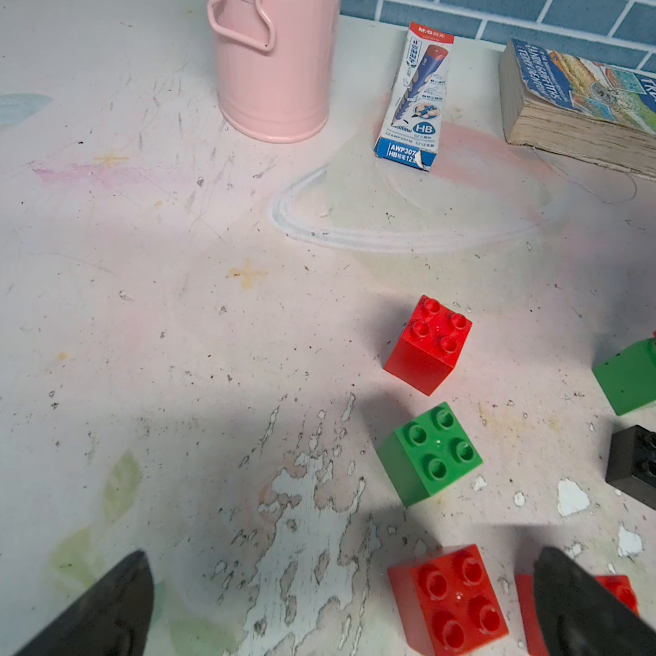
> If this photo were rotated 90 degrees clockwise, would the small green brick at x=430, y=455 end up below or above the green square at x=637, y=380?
above
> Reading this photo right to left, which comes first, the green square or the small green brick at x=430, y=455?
the green square
